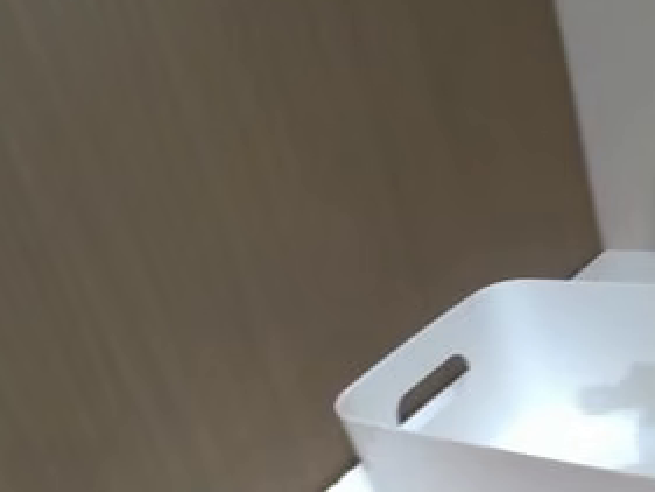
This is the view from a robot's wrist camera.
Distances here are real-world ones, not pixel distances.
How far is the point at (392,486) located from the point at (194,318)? 6.7 inches
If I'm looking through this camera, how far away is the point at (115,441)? 22.8 inches
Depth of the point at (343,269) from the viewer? 27.8 inches
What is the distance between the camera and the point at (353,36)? 27.7 inches
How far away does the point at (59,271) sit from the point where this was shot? 21.8 inches
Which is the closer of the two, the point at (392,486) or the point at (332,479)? The point at (392,486)
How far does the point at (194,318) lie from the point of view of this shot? 24.3 inches
